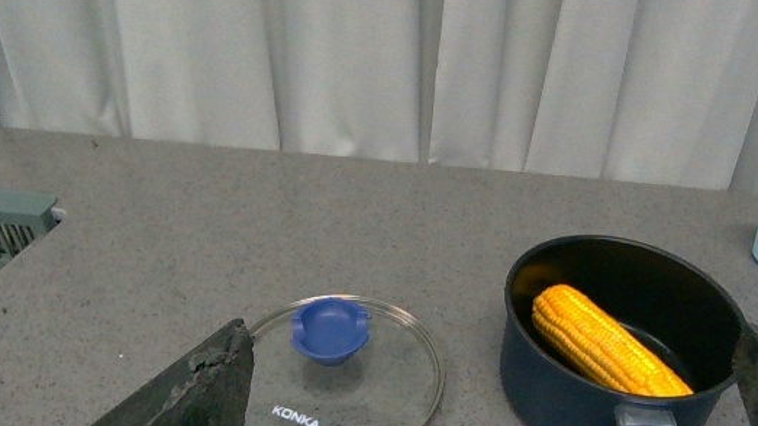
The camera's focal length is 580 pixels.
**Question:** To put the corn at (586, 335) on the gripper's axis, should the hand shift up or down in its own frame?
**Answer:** You'd move down.

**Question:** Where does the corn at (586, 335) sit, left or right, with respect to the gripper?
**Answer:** right

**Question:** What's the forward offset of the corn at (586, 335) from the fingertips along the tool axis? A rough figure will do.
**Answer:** Roughly 25 centimeters ahead of the tips.

